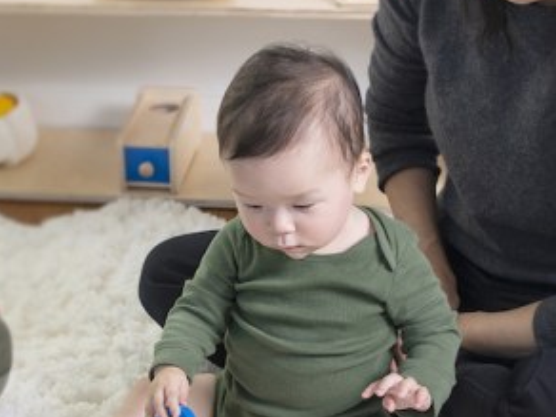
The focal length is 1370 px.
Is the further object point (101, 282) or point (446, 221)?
point (101, 282)

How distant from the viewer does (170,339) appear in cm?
148

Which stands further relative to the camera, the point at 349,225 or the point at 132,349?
the point at 132,349

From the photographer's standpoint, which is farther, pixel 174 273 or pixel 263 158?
pixel 174 273

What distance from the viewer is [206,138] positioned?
2635mm

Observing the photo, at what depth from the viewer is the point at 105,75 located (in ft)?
8.83

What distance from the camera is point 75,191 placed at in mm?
2431

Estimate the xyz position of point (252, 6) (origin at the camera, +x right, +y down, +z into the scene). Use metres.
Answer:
(-0.04, -0.33, 2.28)

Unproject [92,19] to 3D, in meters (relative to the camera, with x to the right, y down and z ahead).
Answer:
(-0.36, -0.36, 2.64)

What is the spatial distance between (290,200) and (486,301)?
40 centimetres

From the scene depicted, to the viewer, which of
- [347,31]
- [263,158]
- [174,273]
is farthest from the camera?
[347,31]

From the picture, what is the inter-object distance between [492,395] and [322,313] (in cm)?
20

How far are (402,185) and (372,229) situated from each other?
289 mm

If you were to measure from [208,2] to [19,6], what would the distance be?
0.32 m

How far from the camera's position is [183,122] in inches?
95.3

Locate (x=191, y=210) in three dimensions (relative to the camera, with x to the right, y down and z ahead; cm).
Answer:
(-15, 0, 231)

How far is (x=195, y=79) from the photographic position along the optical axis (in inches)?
105

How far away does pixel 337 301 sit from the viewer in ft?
4.82

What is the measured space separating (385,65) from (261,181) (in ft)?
1.37

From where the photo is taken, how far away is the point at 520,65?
1517mm

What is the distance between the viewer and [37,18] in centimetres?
263

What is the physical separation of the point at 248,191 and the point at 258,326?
20cm

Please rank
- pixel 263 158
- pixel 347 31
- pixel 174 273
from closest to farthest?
pixel 263 158 → pixel 174 273 → pixel 347 31
